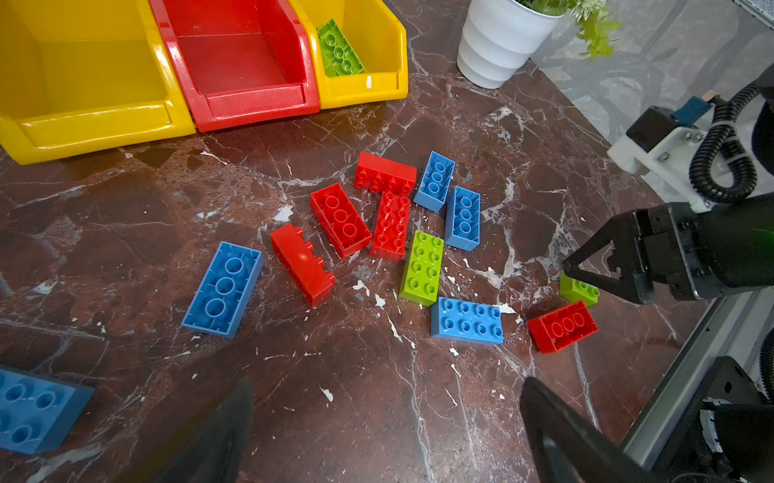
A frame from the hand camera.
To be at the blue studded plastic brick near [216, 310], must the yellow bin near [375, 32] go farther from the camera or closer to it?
closer
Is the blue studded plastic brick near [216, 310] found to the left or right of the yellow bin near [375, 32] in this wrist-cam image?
left
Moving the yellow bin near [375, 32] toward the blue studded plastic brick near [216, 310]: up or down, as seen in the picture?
down
